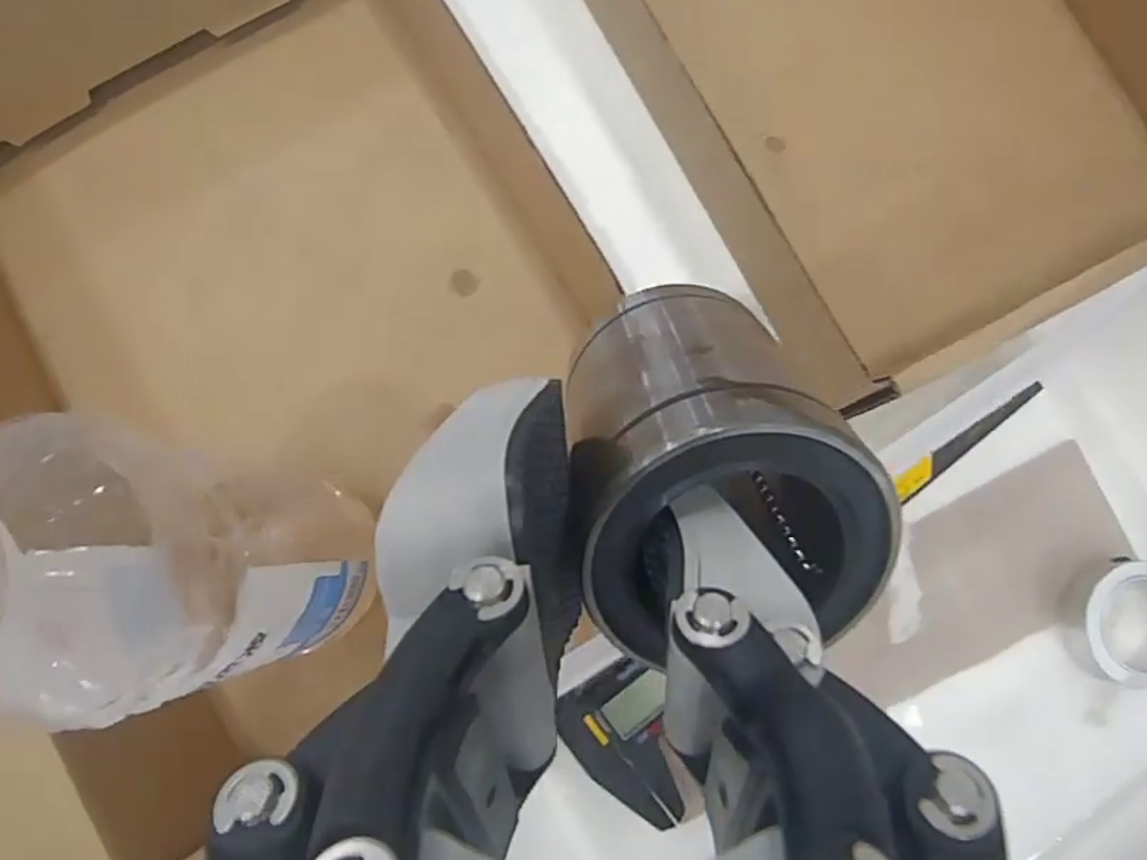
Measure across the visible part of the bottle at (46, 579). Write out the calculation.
Real span ≈ 5.7 cm
Endpoints: (25, 720), (71, 414)
Apparent span = √((71 - 25)² + (720 - 414)²) = 309 px
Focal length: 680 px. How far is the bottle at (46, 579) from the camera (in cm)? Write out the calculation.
Distance from the camera = focal length · real span / apparent span = 680 · 5.7 / 309 = 12.5 cm
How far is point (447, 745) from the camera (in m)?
0.081
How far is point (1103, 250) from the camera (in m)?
0.287
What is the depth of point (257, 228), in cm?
28.0
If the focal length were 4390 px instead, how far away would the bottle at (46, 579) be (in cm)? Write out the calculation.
Distance from the camera = focal length · real span / apparent span = 4390 · 5.7 / 309 = 81.0 cm
